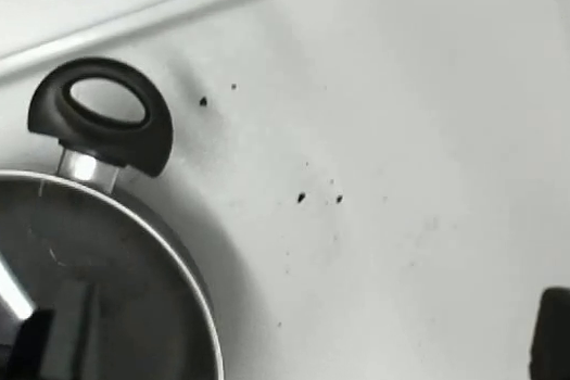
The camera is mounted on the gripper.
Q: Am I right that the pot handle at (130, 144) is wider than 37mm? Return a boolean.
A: True
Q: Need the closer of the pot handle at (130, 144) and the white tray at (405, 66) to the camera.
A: The pot handle.
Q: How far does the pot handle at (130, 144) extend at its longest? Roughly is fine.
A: About 77mm.
